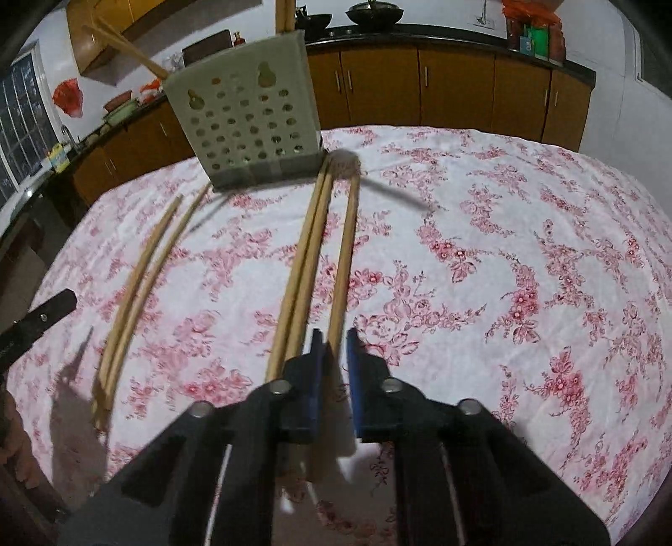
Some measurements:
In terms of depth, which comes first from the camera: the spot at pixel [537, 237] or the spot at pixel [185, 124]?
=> the spot at pixel [537, 237]
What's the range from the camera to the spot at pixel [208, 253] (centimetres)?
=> approximately 19.8 cm
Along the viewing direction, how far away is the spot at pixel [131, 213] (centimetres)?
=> approximately 28.9 cm
